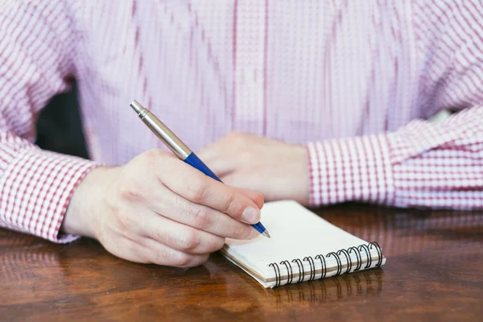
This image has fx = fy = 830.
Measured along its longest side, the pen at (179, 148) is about 12.5 cm.
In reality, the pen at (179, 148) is 0.9 cm wide.
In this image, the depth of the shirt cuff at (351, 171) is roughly 67.3 cm.
